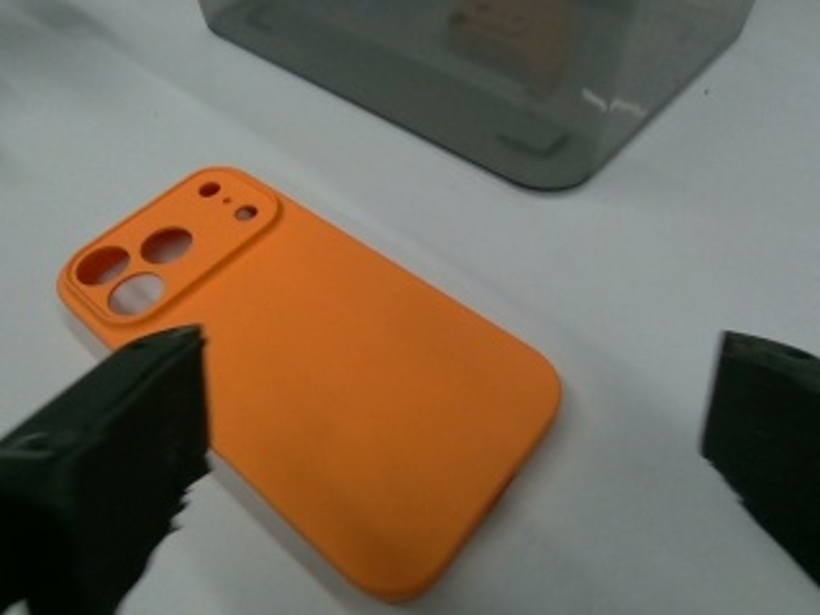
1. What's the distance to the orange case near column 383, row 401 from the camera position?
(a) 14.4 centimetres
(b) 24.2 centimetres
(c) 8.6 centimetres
(a) 14.4 centimetres
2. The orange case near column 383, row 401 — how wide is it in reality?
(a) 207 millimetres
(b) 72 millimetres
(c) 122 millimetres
(b) 72 millimetres
